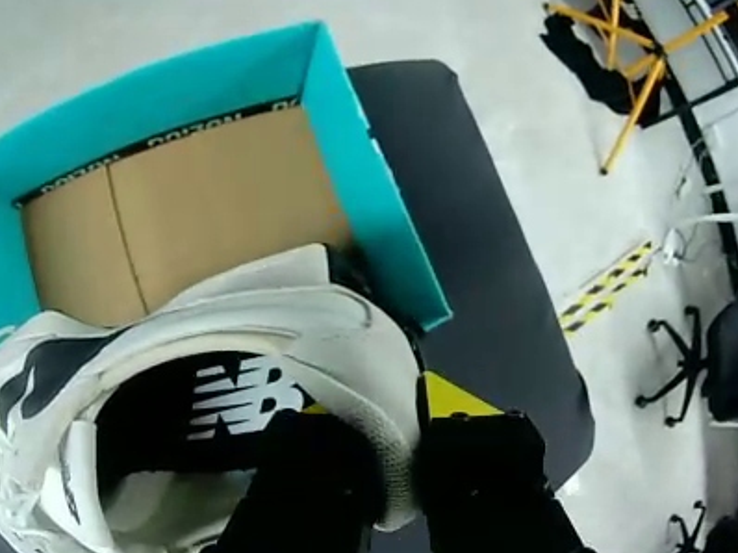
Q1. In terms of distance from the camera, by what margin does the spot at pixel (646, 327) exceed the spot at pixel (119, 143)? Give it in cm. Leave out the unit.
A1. 125

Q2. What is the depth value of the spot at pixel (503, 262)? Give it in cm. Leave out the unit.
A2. 51

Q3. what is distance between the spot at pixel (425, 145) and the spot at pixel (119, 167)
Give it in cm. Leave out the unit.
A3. 39

